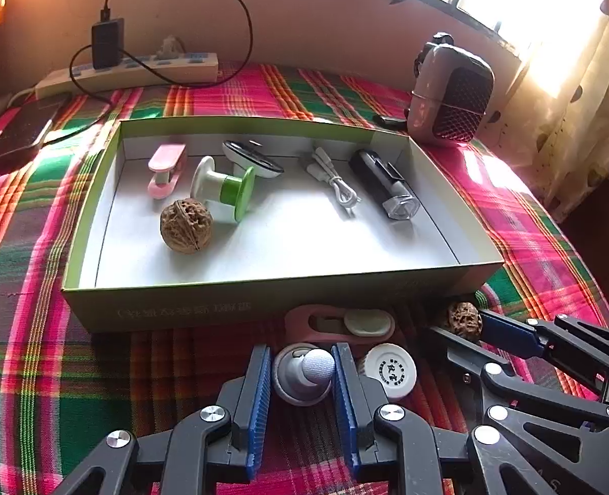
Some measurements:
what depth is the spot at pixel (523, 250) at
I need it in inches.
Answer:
Depth: 10.2 in.
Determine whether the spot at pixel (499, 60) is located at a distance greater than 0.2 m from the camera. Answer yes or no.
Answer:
yes
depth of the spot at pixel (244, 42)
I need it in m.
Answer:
0.424 m, roughly.
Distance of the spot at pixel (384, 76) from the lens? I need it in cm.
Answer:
The depth is 52.6 cm.
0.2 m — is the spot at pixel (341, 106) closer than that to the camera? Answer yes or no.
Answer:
no
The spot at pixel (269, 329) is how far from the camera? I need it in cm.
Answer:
The spot at pixel (269, 329) sits about 14.6 cm away.
